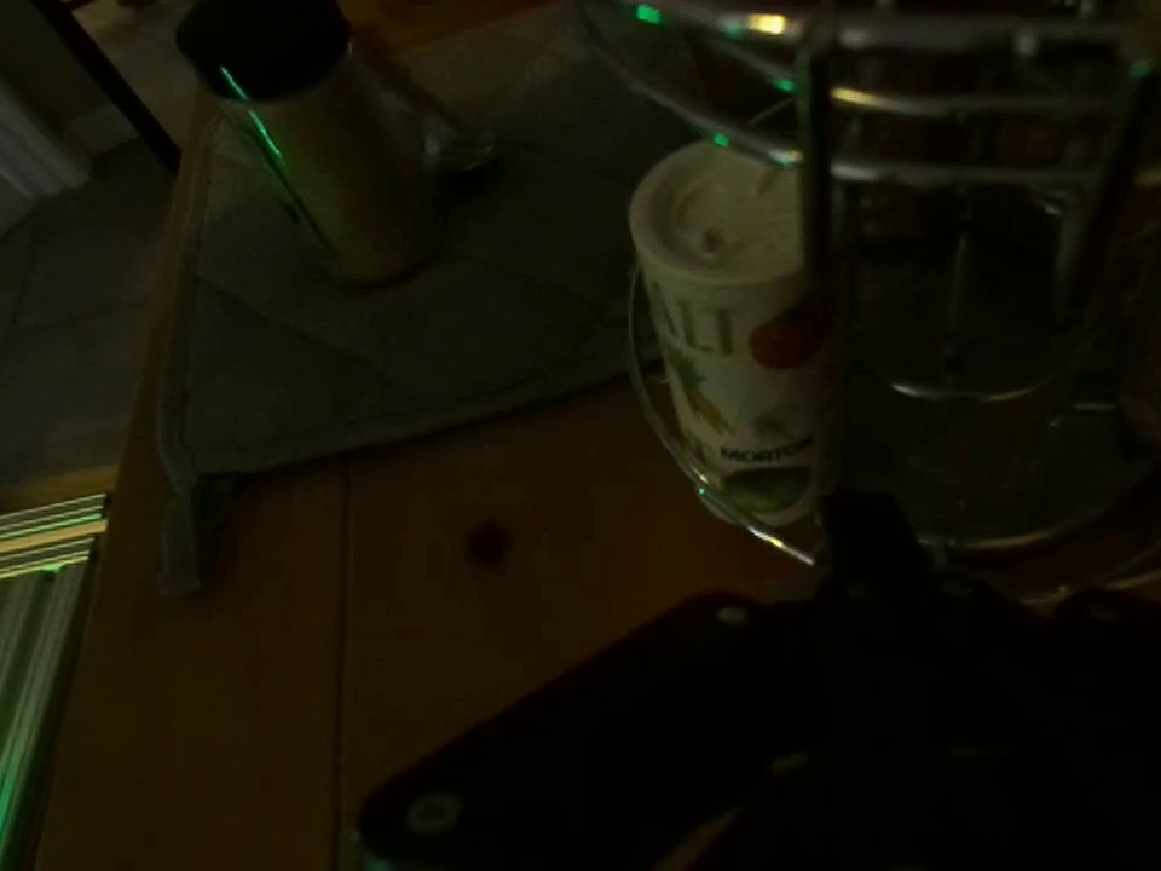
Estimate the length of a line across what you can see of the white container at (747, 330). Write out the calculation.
Physical size ~ 3.5 cm
Edge pixels: (662, 353), (836, 310)
Apparent size = sqrt((836 - 662)**2 + (353 - 310)**2) = 179 px
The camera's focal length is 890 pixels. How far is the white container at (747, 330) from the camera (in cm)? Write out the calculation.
Depth = focal length * physical size / apparent size = 890 * 3.5 / 179 = 17.4 cm
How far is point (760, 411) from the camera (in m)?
0.182
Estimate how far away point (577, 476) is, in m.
0.261
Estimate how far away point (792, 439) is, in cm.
19.2
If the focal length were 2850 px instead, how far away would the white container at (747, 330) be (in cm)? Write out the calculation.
Depth = focal length * physical size / apparent size = 2850 * 3.5 / 179 = 55.7 cm
